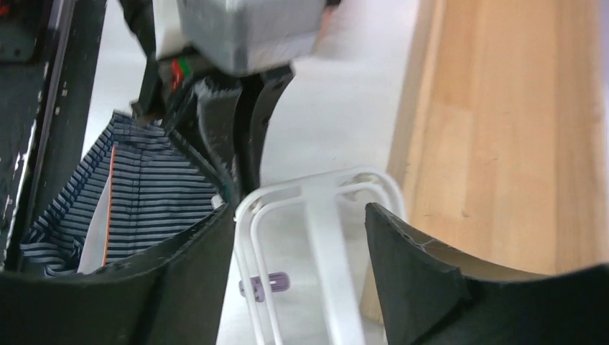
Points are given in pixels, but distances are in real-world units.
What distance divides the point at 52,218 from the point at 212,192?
0.490 feet

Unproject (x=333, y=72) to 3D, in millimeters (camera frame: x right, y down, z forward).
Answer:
(39, -129, 395)

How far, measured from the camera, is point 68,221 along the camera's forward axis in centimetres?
29.6

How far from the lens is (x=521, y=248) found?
0.360 m

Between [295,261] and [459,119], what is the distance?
0.275 m

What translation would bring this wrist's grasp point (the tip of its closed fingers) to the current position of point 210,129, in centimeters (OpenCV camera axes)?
(-4.9, -4.1, 1.9)

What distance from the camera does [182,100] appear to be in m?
0.162

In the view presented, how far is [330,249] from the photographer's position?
9.03 inches

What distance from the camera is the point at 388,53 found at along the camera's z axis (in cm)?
41.8

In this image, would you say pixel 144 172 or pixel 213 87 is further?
pixel 144 172

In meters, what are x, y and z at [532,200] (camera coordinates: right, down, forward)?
(0.284, 0.034, 0.381)

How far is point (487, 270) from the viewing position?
7.0 centimetres

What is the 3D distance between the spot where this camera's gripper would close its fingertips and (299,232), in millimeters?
187

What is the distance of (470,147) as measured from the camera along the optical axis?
0.388 m

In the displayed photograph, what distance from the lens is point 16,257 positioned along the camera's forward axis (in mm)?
287

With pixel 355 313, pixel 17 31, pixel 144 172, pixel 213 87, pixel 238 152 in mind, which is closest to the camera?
pixel 213 87

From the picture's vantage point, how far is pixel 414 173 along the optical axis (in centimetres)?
31.4

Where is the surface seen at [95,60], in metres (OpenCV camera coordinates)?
(-0.241, -0.132, 0.357)

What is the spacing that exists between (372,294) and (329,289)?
10.2cm

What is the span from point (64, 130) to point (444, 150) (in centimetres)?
43.7

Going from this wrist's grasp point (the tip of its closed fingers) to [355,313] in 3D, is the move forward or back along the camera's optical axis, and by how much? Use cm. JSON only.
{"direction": "forward", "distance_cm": 7.5}

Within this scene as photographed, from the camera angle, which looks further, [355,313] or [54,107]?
[54,107]

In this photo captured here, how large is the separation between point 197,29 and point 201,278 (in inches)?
3.64

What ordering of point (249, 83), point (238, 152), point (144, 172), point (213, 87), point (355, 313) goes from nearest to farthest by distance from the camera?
point (213, 87) < point (249, 83) < point (238, 152) < point (355, 313) < point (144, 172)

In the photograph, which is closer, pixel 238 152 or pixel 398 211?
pixel 238 152

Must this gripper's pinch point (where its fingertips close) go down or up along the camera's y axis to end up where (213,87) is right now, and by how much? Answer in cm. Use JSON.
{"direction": "up", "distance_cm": 5.7}

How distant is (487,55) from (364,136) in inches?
9.19
